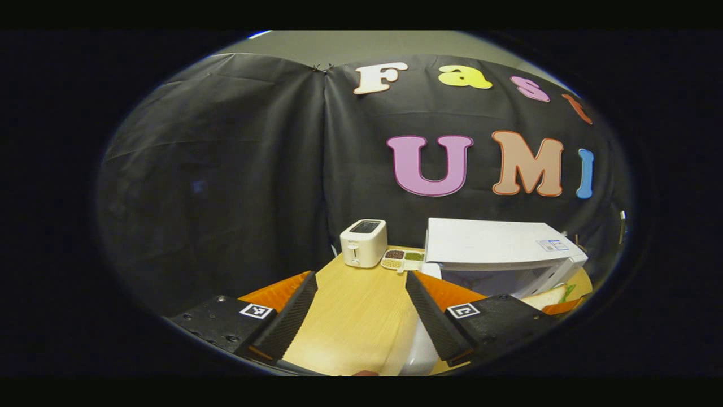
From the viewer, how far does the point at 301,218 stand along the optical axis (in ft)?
2.46

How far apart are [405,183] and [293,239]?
1.755ft

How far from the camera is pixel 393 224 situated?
73.7cm

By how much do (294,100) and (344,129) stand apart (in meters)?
0.28

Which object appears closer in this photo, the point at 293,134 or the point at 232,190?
the point at 232,190

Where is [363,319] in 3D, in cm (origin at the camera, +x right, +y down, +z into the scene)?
(0.3, 33.7, 38.4)

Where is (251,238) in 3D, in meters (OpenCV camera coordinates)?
(-0.408, 0.135, 0.562)

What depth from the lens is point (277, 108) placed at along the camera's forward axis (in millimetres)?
560

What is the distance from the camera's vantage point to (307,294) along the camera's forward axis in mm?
112

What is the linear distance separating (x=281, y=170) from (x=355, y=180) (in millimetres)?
304

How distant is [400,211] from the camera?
0.71 meters

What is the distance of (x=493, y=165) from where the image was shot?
0.52 metres

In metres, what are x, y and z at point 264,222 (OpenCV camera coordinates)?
(-0.369, 0.071, 0.604)

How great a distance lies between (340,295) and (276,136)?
0.67 m

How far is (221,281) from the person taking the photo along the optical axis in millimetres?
449

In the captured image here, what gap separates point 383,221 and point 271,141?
55.7cm

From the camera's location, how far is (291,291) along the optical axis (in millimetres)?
102

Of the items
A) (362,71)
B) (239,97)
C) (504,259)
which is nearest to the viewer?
(504,259)

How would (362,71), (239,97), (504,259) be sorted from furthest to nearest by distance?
1. (362,71)
2. (239,97)
3. (504,259)

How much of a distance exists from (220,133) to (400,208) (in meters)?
0.74

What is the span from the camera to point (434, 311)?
0.08 m

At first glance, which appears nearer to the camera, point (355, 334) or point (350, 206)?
point (355, 334)

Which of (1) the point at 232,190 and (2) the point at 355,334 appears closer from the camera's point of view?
(2) the point at 355,334
